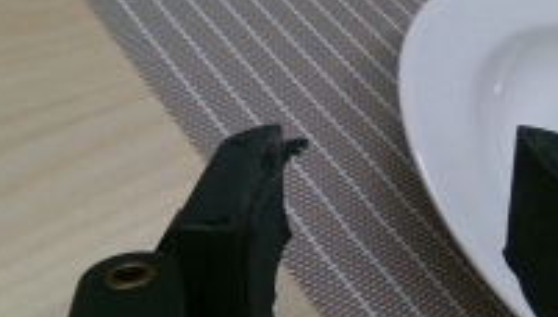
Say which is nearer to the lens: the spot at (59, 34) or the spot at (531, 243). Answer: Should be the spot at (531, 243).
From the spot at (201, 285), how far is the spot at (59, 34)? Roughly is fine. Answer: 18 cm
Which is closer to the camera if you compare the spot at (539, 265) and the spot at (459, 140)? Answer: I'd say the spot at (539, 265).
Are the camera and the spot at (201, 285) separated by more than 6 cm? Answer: Yes
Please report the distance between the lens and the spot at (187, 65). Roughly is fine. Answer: Somewhere near 23 cm.
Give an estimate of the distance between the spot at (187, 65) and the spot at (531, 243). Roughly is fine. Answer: Just about 17 cm.
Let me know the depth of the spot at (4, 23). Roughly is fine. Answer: That's 23 cm.
